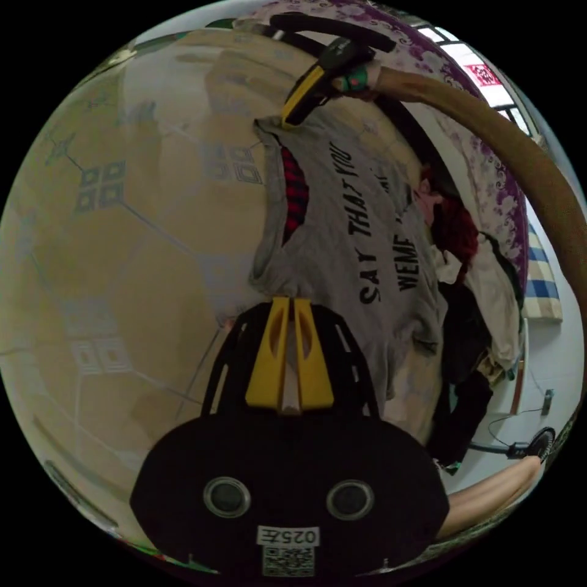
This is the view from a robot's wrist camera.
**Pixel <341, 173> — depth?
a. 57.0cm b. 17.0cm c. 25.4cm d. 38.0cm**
c

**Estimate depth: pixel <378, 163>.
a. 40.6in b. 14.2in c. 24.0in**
b

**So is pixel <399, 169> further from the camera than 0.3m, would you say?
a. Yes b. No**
a

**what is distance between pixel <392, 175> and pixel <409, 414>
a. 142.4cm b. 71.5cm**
b

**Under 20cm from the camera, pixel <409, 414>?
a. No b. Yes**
a

